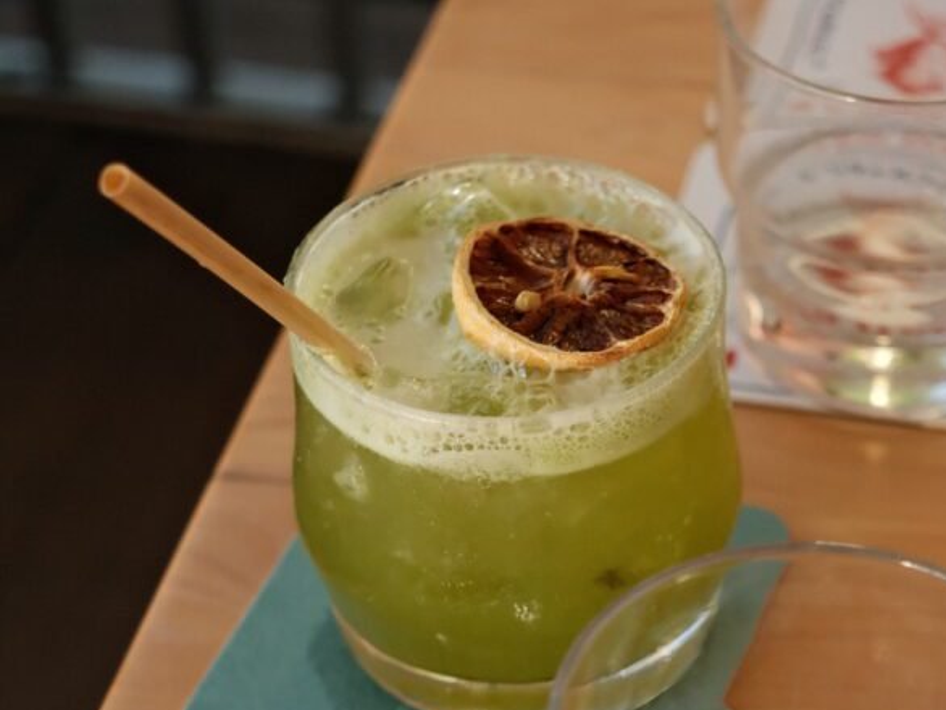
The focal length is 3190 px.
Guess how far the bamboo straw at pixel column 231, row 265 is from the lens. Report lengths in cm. The camera is 54.2 cm from the bamboo straw at pixel column 231, row 265.
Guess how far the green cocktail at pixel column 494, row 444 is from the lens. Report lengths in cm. The camera is 54.8 cm from the green cocktail at pixel column 494, row 444.
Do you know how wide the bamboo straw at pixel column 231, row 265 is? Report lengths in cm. 0.6 cm wide.
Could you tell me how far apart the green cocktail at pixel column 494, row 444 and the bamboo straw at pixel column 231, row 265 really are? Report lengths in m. I'd say 0.054 m.
